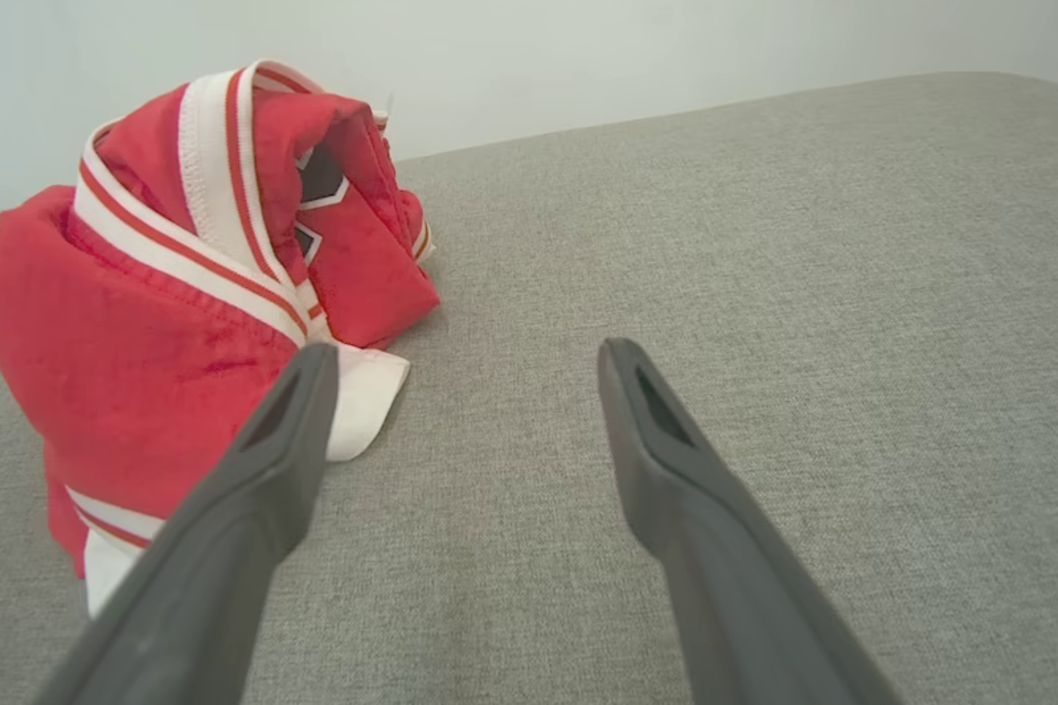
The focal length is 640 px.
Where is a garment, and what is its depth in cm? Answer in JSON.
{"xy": [229, 249], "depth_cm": 20.7}
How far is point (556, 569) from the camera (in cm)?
18.6
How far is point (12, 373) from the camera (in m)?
0.18
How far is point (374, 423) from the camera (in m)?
0.23
